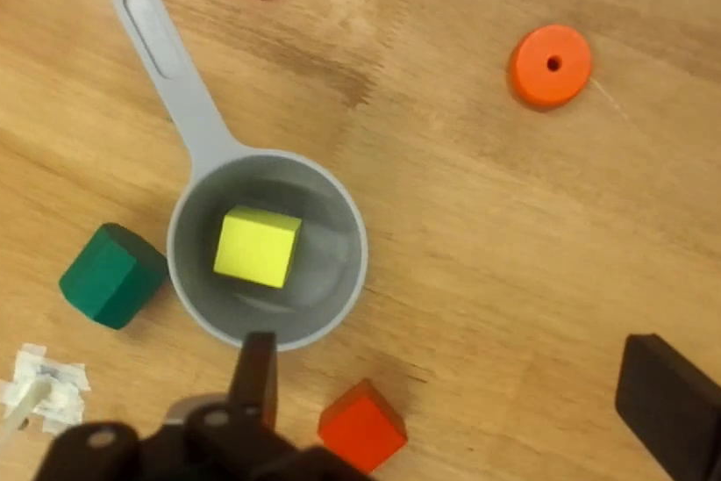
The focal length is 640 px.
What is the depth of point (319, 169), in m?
0.27
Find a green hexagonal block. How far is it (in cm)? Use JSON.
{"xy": [112, 276], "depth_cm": 29.8}
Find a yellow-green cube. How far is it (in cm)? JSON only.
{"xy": [255, 247], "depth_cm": 29.9}
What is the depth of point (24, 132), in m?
0.33
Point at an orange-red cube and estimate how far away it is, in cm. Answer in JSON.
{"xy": [363, 427], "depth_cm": 30.9}
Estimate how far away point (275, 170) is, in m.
0.30
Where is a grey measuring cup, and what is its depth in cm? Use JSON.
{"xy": [324, 284], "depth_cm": 32.8}
